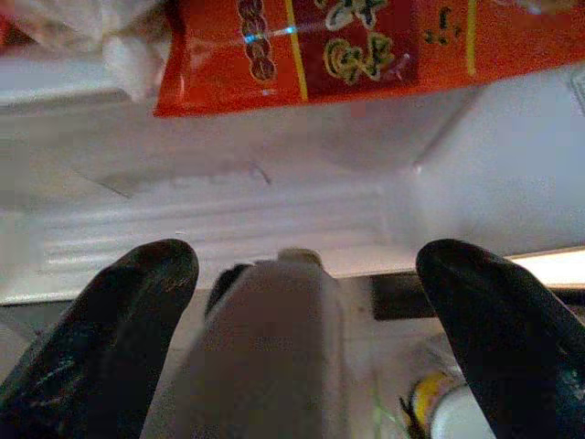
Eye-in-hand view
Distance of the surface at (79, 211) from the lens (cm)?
46.1 centimeters
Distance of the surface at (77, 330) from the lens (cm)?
6.2 centimeters
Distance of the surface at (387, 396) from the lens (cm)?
48.9 centimeters
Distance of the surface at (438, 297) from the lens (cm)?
9.2 centimeters
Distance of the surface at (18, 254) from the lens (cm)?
46.7 centimeters
